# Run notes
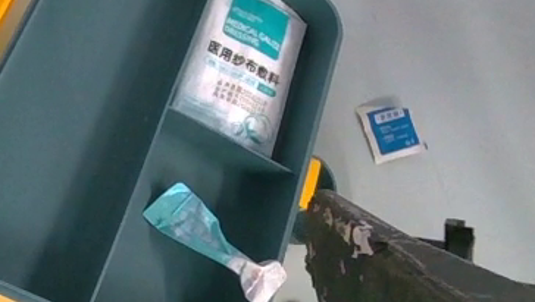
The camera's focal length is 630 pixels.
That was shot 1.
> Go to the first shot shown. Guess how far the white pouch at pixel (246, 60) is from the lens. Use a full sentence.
The camera depth at the white pouch at pixel (246, 60) is 341 mm.
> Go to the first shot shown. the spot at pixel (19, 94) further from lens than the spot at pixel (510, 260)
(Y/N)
N.
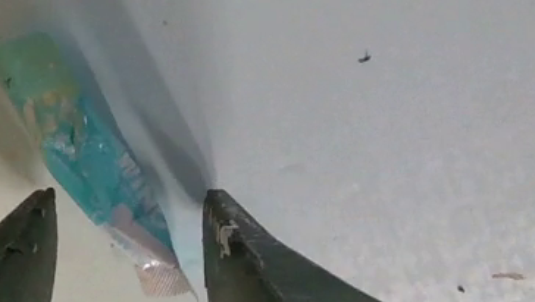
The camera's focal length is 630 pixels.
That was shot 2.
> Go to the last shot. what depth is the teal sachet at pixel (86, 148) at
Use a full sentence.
The camera sees the teal sachet at pixel (86, 148) at a depth of 138 mm.
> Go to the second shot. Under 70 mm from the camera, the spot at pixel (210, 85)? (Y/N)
N.
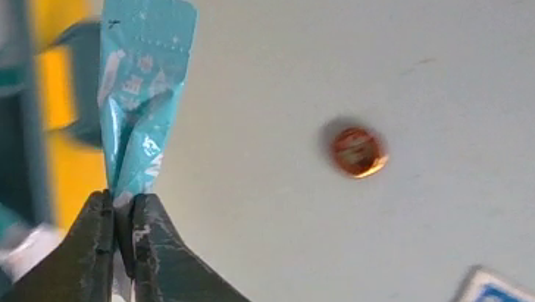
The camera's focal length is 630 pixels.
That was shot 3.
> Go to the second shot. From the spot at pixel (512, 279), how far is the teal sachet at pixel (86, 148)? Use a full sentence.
Taking depth into account, the spot at pixel (512, 279) and the teal sachet at pixel (86, 148) are 107 mm apart.
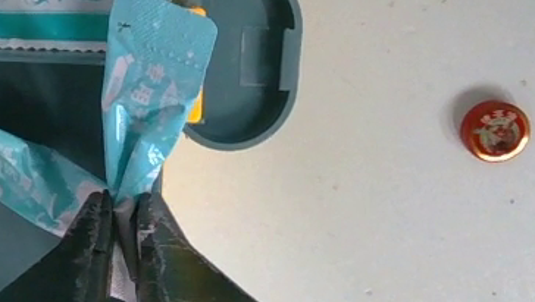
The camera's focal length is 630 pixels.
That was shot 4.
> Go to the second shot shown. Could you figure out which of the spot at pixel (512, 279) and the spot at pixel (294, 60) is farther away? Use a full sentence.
In terms of distance to the camera, between the spot at pixel (512, 279) and the spot at pixel (294, 60) the larger belongs to the spot at pixel (512, 279).
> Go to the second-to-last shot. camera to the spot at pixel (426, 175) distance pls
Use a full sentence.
The spot at pixel (426, 175) is at a depth of 348 mm.
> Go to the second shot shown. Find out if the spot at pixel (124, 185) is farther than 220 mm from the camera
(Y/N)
N.
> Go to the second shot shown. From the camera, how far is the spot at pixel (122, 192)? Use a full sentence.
The camera depth at the spot at pixel (122, 192) is 144 mm.
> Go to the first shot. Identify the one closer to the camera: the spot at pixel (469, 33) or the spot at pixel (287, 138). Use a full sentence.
Comparing how far the spot at pixel (469, 33) and the spot at pixel (287, 138) are from the camera, the nearer is the spot at pixel (287, 138).
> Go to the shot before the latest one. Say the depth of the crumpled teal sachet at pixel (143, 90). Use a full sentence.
The estimated depth of the crumpled teal sachet at pixel (143, 90) from the camera is 127 mm.
